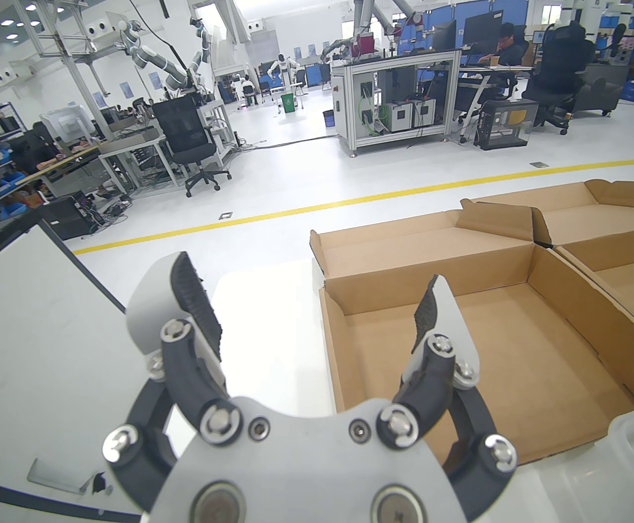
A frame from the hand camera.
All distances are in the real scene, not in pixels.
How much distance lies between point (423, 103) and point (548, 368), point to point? Close to 321.3 centimeters.
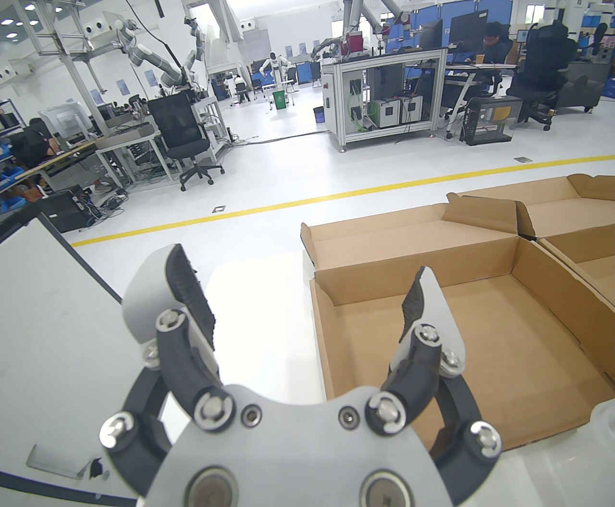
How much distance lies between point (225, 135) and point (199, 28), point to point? Close to 155.5 centimeters.
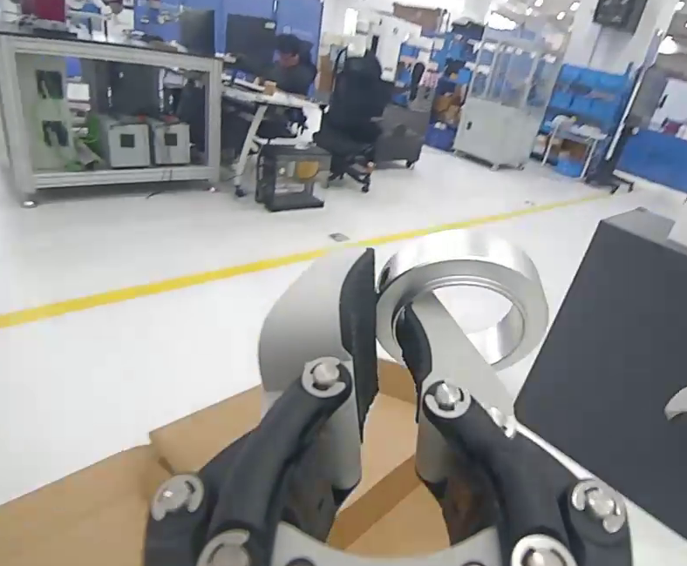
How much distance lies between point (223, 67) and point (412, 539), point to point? Close to 328.4 centimeters.
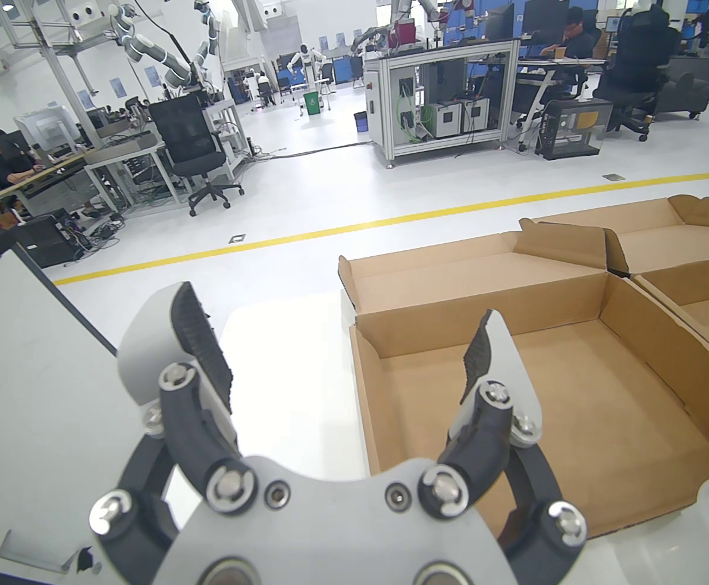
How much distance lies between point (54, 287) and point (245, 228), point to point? Close to 212.7 centimeters.
